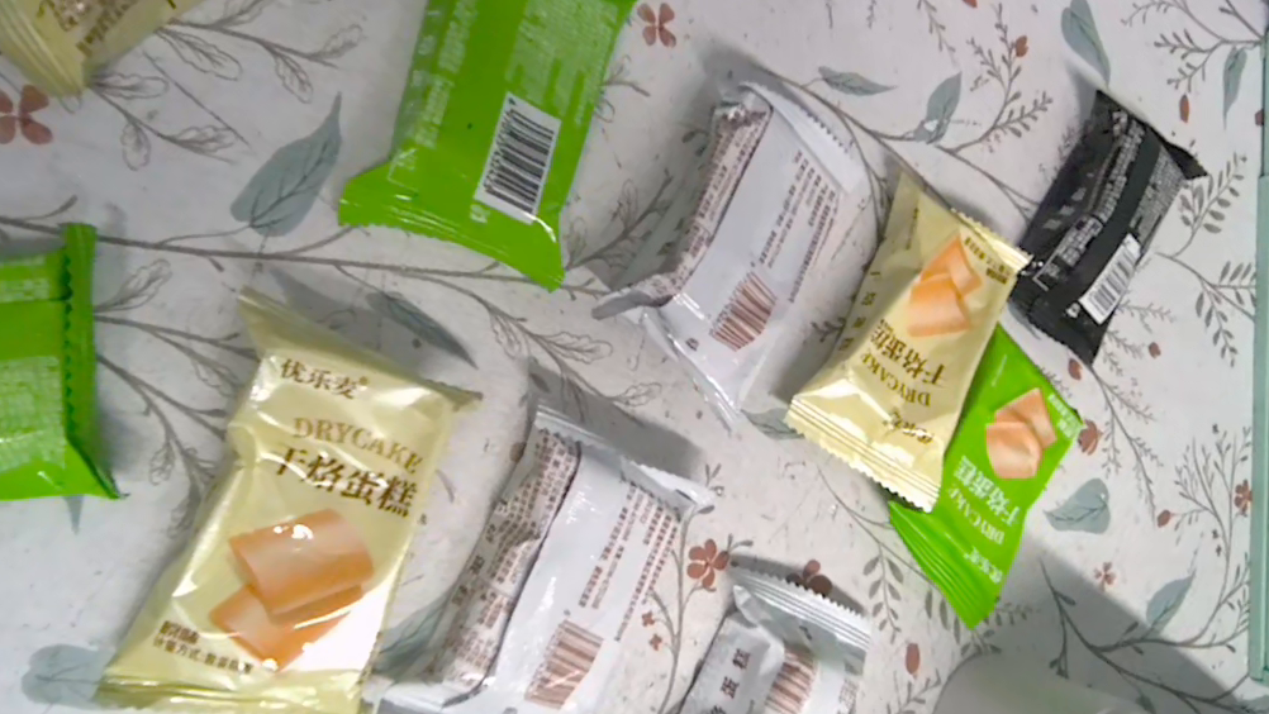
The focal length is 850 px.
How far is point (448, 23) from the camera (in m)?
0.197
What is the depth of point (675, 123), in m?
0.241
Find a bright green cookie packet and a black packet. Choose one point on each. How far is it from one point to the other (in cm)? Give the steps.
Bright green cookie packet: at (1017, 429), depth ≈ 28.0 cm
Black packet: at (1127, 170), depth ≈ 28.9 cm
Offset across the image ≈ 9.2 cm
Depth offset = 28.9 − 28.0 = 0.9 cm
Total distance = √(offset across the image² + depth offset²) = √(9.2² + 0.9²) = 9.2 cm
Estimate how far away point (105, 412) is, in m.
0.183
